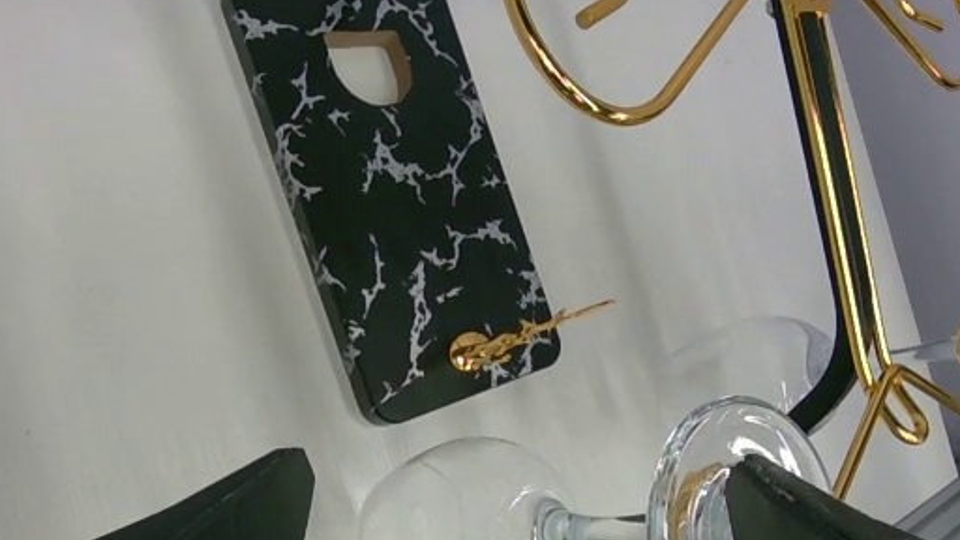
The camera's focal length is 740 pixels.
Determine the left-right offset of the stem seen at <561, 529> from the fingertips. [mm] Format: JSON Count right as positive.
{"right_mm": 17}

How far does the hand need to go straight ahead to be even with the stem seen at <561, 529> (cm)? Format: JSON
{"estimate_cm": 4.8}

